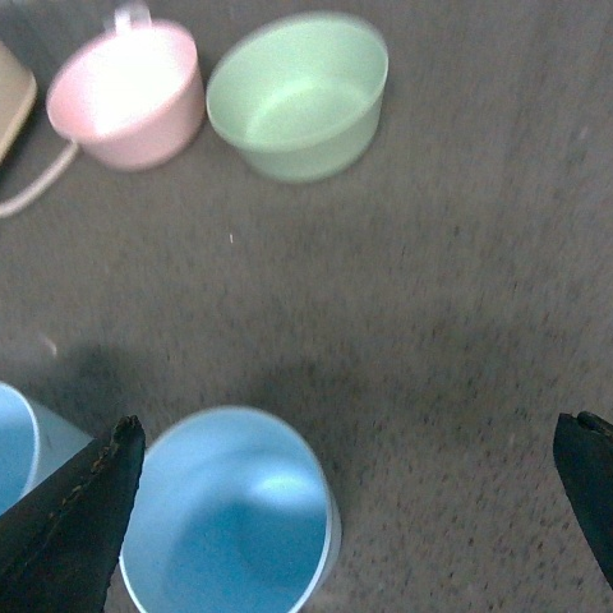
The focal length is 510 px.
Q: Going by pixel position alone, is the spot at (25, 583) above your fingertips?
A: No
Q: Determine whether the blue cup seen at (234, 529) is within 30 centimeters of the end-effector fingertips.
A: Yes
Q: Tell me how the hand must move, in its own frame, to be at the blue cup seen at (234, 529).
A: 3.6 centimeters left / 13.9 centimeters down / 8.0 centimeters forward
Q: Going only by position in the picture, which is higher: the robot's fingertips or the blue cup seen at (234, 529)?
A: The robot's fingertips
